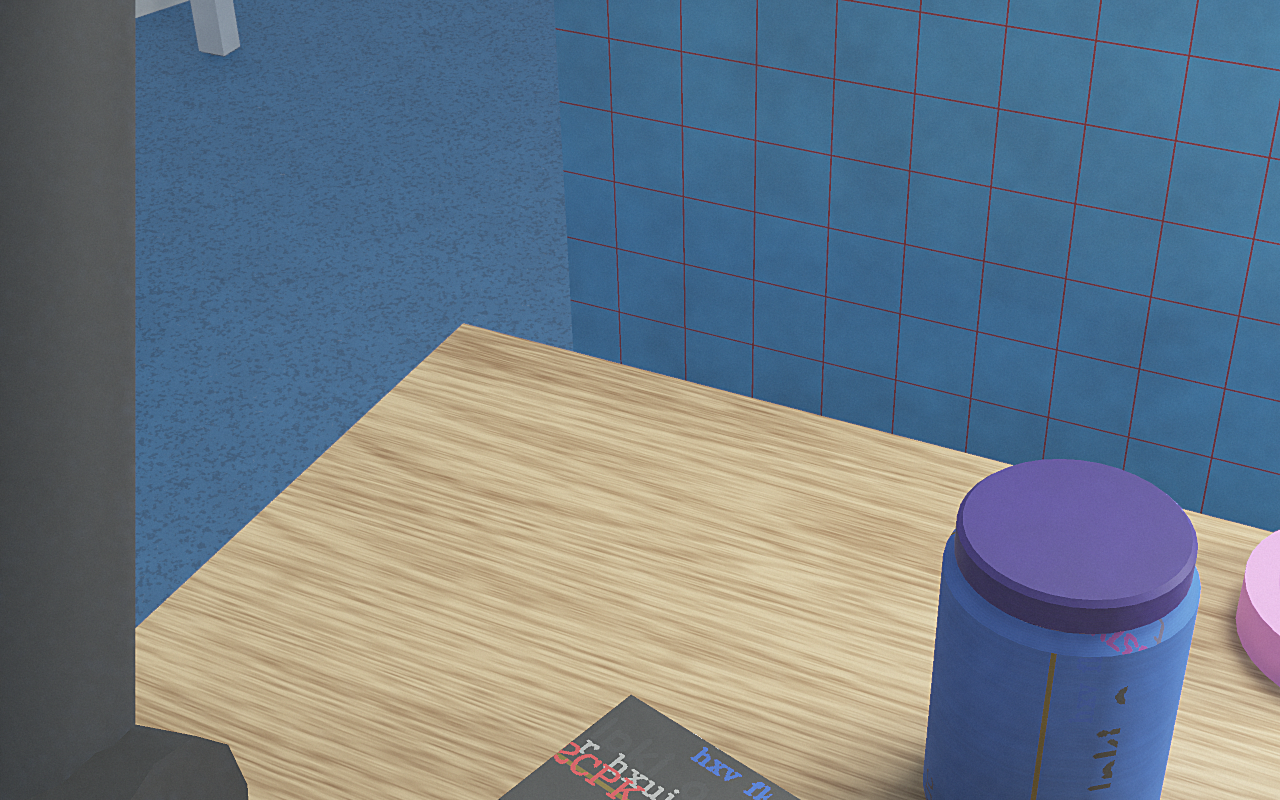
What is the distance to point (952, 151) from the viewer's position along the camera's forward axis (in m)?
0.955

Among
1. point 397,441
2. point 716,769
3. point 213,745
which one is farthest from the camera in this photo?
point 397,441

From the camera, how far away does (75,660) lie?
1.444 feet

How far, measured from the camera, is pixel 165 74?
3139 mm

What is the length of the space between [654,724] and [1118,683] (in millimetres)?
159

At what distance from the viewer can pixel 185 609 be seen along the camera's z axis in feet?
2.622

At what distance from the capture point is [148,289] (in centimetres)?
253.6

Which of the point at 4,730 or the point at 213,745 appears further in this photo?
the point at 213,745

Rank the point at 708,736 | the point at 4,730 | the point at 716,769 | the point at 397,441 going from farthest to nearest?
1. the point at 397,441
2. the point at 708,736
3. the point at 716,769
4. the point at 4,730

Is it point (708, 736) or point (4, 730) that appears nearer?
point (4, 730)

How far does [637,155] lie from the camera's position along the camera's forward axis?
3.447 ft

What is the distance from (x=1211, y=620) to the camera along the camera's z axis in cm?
77.6

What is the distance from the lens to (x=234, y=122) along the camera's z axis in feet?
9.756

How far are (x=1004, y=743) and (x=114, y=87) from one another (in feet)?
1.239

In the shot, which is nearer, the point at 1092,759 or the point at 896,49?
the point at 1092,759

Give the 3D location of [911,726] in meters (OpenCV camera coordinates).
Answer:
(0.110, 0.132, 0.729)

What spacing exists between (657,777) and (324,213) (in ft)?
7.177

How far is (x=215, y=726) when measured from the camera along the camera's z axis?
73.9cm

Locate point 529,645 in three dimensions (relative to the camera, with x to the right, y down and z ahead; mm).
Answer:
(-48, 106, 774)

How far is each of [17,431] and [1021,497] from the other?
35.3 cm

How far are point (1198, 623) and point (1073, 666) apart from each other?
0.203 m

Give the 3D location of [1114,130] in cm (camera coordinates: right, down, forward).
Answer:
(23.9, -13.6, 90.7)

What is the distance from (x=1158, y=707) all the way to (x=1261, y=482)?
39.4cm
